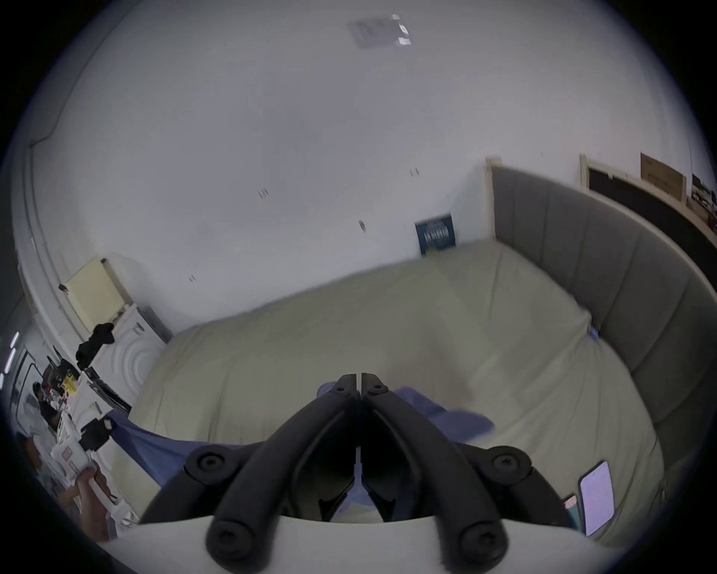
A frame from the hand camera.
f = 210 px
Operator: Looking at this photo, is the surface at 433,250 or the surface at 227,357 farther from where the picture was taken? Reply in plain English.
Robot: The surface at 433,250, I'd say.
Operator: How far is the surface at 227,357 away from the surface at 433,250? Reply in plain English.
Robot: Straight line: 39.8 in.
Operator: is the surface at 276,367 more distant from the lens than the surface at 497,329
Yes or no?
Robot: yes
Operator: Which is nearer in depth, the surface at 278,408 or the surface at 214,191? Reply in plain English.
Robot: That's the surface at 278,408.
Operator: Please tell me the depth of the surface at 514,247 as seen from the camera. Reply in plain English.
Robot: Roughly 26.0 in from the viewpoint.
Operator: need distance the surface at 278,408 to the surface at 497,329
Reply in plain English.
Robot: About 24.2 in.
